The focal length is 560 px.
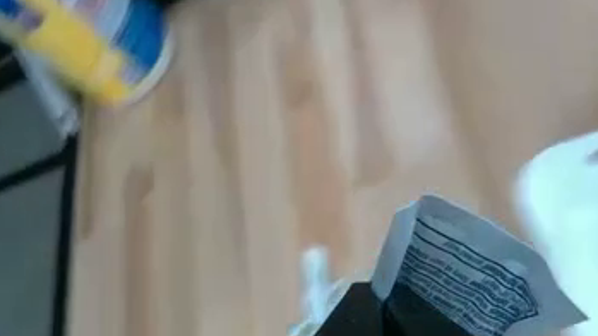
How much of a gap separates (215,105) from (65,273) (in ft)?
0.678

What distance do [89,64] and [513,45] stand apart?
364mm

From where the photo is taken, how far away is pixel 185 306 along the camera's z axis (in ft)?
1.449

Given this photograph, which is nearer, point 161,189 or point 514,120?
point 514,120

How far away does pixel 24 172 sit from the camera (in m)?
2.104

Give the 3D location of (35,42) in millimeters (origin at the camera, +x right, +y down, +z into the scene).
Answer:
(-221, -105, 494)

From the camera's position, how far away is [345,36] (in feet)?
1.583

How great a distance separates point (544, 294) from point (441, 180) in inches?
11.37

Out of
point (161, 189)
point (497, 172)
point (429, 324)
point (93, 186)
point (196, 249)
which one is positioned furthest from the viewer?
point (93, 186)

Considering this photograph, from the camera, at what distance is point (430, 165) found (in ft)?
1.290

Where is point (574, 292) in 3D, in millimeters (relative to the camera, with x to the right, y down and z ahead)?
(163, 73, 313)

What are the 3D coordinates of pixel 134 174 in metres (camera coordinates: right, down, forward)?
(-0.153, 0.007, 0.534)

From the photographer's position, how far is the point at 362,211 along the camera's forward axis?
404 millimetres

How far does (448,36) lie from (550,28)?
7.5 centimetres

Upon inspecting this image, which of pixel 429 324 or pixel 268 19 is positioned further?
pixel 268 19

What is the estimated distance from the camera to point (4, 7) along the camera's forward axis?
1.502ft

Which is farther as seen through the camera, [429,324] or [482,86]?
[482,86]

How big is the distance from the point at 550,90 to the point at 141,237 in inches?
13.87

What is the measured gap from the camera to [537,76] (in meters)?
0.384

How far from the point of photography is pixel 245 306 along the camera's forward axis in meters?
0.416

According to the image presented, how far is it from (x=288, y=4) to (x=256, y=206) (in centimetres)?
20.1

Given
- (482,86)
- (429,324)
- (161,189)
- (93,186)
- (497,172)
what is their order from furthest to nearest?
(93,186)
(161,189)
(482,86)
(497,172)
(429,324)

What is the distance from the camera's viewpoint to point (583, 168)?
0.286m
